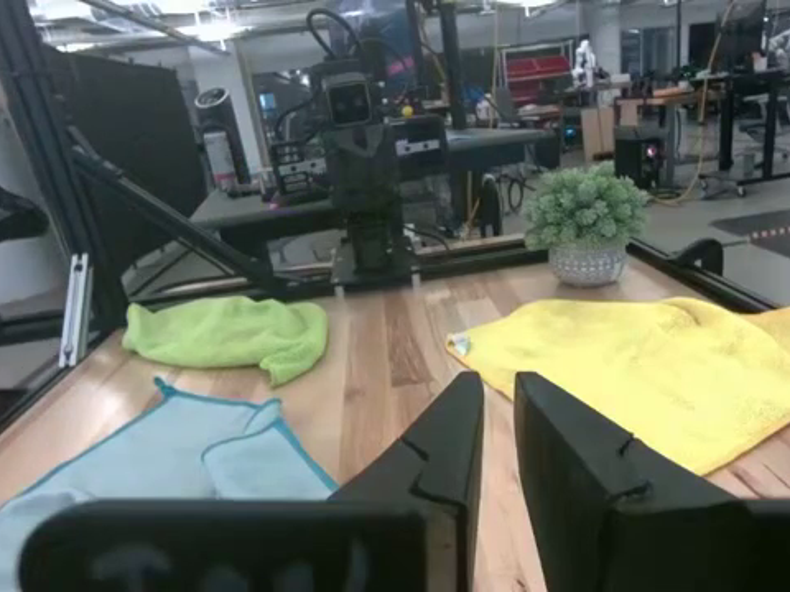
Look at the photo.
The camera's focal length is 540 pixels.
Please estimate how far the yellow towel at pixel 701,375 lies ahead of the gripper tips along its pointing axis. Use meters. 0.293
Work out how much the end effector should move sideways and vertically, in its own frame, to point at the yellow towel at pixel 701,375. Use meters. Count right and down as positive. (+0.200, +0.157)
